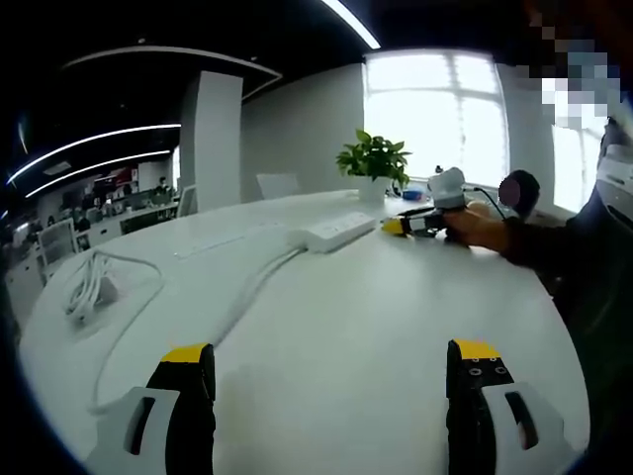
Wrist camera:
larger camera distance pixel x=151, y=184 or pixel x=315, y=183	pixel x=151, y=184
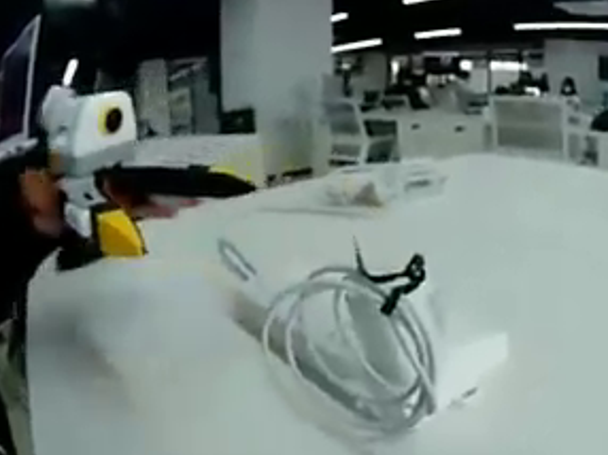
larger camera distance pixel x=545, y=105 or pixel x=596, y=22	pixel x=596, y=22
